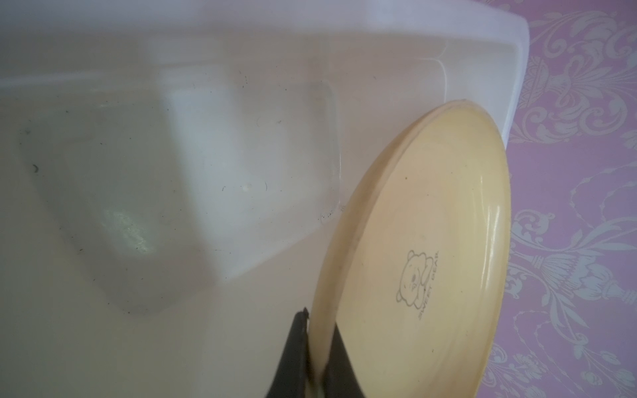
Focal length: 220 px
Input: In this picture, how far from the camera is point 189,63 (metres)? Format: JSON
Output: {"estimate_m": 0.181}
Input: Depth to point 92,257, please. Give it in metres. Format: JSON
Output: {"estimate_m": 0.179}
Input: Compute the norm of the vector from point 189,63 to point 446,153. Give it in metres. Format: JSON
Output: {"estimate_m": 0.202}
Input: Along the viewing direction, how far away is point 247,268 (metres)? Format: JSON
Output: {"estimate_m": 0.267}
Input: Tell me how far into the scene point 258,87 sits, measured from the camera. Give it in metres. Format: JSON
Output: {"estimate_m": 0.217}
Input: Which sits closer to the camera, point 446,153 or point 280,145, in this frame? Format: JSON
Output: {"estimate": "point 446,153"}
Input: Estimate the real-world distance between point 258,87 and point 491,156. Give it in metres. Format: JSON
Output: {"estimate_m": 0.201}
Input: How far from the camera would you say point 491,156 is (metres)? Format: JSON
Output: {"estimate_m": 0.154}
